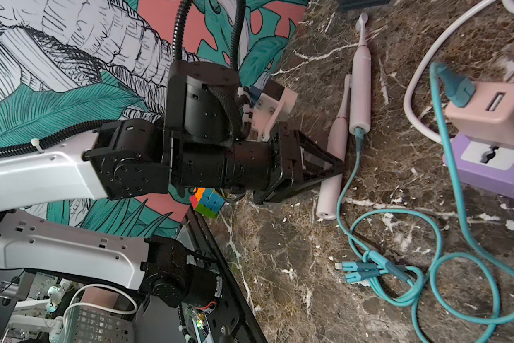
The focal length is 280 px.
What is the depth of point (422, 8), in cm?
35.7
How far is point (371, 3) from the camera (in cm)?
44.0
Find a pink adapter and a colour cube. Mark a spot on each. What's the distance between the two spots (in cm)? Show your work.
Pink adapter: at (488, 114), depth ~ 18.3 cm
Colour cube: at (207, 199), depth ~ 60.3 cm
Gap in the image plane ~ 21.3 cm
Depth gap = 60.3 - 18.3 = 42.0 cm
Distance = sqrt(gap in the image plane**2 + depth gap**2) = sqrt(21.3**2 + 42.0**2) = 47.1 cm
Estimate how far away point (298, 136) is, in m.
0.325
